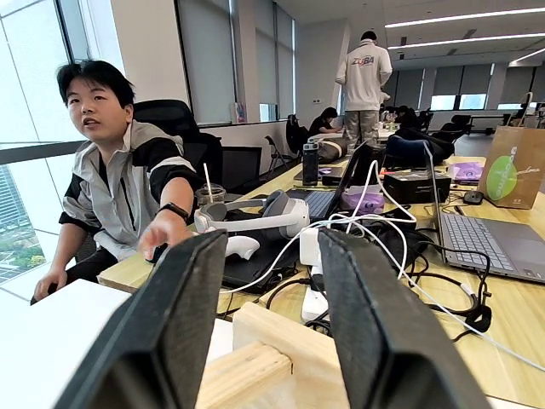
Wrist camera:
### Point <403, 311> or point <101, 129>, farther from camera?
Point <101, 129>

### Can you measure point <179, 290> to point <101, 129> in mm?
Around 922 mm

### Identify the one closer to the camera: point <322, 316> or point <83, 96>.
Point <322, 316>

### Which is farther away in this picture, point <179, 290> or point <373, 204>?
Point <373, 204>

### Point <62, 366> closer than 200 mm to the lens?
No

